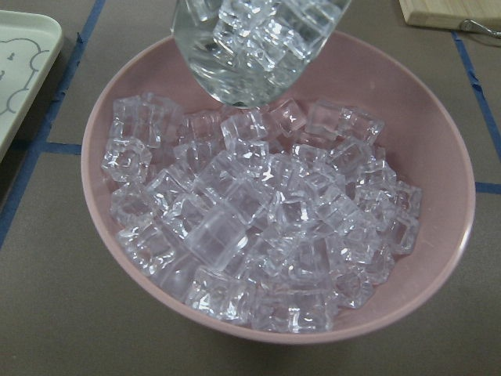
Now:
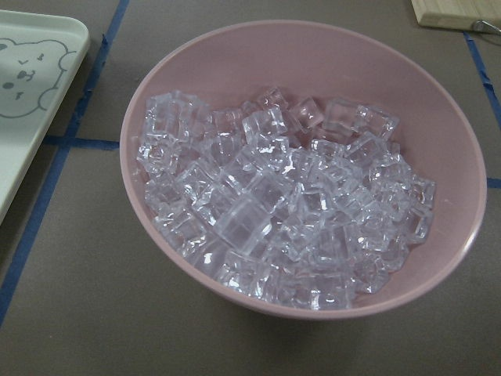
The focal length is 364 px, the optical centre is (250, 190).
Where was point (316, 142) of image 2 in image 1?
[298, 147]
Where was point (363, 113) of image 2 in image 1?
[347, 116]
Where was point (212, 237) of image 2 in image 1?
[182, 252]
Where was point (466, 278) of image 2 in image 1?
[455, 287]
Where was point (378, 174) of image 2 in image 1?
[362, 181]
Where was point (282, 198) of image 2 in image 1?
[261, 207]
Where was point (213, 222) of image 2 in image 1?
[184, 236]
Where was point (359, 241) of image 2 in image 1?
[342, 253]
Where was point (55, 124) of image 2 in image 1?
[25, 127]
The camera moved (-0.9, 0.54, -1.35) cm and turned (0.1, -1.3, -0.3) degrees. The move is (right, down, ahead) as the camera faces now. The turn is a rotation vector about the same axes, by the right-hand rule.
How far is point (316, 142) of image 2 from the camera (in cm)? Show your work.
In image 1: (298, 147)
Lens distortion: small
Corrected for the turn = (298, 147) rotated by (-0.1, 1.3, 0.3) degrees = (307, 148)
Parallax in x = 307 - 316 = -9 px, too small to triangulate
Depth by eye ≈ 24.8 cm
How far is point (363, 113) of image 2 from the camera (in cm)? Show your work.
In image 1: (347, 116)
Lens distortion: small
Corrected for the turn = (347, 116) rotated by (-0.1, 1.3, 0.3) degrees = (356, 117)
Parallax in x = 356 - 363 = -7 px, too small to triangulate
Depth by eye ≈ 26.9 cm
